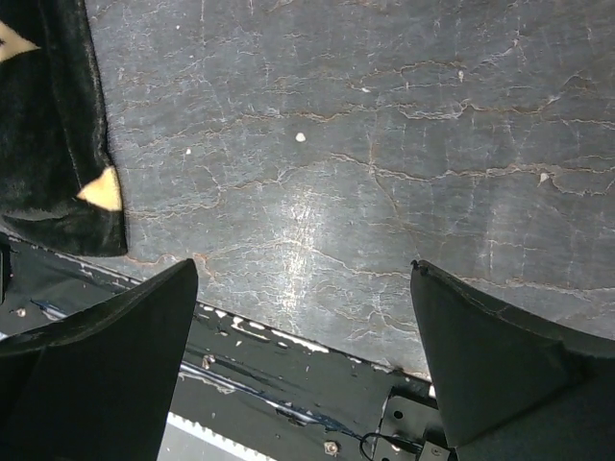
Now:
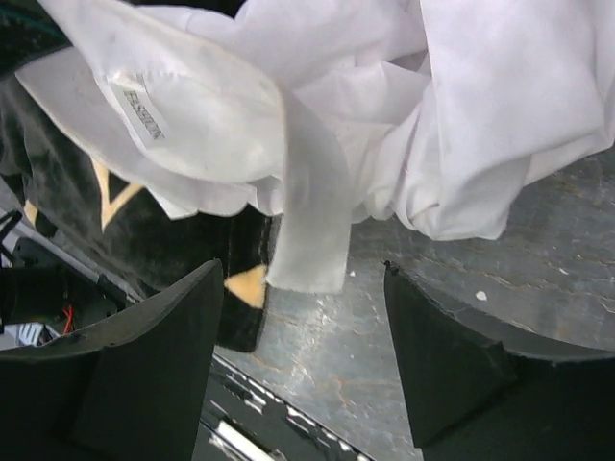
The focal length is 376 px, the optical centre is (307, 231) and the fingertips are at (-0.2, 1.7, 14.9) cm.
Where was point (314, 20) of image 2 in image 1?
out of view
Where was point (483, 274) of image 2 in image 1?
[298, 115]
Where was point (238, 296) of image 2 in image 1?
[96, 204]
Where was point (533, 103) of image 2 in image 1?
out of view
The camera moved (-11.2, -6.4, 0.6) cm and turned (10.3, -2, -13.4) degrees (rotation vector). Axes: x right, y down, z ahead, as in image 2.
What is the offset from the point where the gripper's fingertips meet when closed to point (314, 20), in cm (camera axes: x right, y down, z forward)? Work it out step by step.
Match in image 1: out of view, so can't triangulate
Depth ≈ 21.0 cm
Right of the camera = (x - centre x) · depth / focal length = (314 - 307) · 21.0 / 376 = 0.4 cm
Down from the camera = (y - centre y) · depth / focal length = (20 - 231) · 21.0 / 376 = -11.8 cm
Offset = (right, down, depth) - fingertips = (0.4, -11.8, 21.0) - (-0.2, 1.7, 14.9) = (0.6, -13.5, 6.1) cm
Between the fingers? no
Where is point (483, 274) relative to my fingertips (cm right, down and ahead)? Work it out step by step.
Match in image 1: (298, 115)
Lens distortion: small
Corrected for the turn = (298, 115) rotated by (-10.3, 2, 13.4) degrees = (330, 188)
Shift in x = 330 - 483 = -153 px
Pixels from centre = 330 - 307 = 23 px
Depth = (focal length · move right - pixels from centre · move ahead) / shift = (376 · (-11.2) - 23 · 0.6) / (-153) = (-4211.2 - 13.8) / (-153) = -4225 / (-153) = 27.6 cm
Right of the camera = (x - centre x) · depth / focal length = (483 - 307) · 27.6 / 376 = 12.9 cm
Down from the camera = (y - centre y) · depth / focal length = (274 - 231) · 27.6 / 376 = 3.2 cm
Offset = (right, down, depth) - fingertips = (12.9, 3.2, 27.6) - (-0.2, 1.7, 14.9) = (13.1, 1.5, 12.7) cm
Between the fingers? no
